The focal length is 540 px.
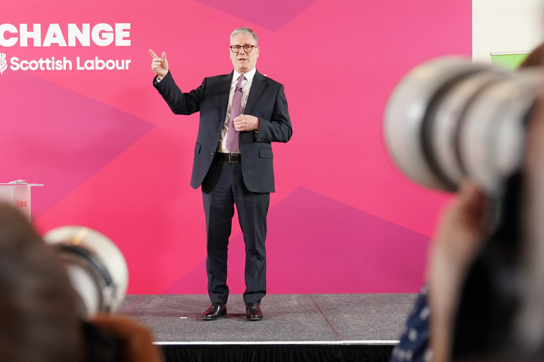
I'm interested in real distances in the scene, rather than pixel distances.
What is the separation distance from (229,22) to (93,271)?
3.54 m

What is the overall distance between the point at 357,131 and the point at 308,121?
34cm

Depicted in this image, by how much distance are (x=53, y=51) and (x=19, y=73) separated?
269mm

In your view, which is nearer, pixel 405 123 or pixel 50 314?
pixel 50 314

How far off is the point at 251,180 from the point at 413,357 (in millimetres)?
2625

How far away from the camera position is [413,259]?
377cm

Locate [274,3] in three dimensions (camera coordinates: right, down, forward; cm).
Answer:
(1, -121, 372)

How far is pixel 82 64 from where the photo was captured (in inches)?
141

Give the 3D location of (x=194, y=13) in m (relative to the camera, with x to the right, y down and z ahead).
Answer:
(-0.53, -1.14, 3.66)

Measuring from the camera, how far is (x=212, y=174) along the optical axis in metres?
3.07

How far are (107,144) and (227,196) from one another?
1.07 m

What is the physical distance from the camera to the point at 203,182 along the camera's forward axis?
309 centimetres

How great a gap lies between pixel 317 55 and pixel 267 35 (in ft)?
1.20

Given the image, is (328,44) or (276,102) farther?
(328,44)

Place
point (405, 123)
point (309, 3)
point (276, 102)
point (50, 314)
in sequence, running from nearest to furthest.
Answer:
point (50, 314) → point (405, 123) → point (276, 102) → point (309, 3)

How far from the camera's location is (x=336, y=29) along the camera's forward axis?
3.73m

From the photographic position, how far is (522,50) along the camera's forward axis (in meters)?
3.95

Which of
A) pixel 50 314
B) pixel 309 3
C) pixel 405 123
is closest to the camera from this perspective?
pixel 50 314

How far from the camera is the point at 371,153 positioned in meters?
3.76

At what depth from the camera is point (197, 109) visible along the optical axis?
10.6ft

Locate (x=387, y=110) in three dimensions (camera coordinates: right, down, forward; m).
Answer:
(0.07, -0.04, 0.34)

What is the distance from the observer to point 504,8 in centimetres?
400

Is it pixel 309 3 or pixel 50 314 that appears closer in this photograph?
pixel 50 314
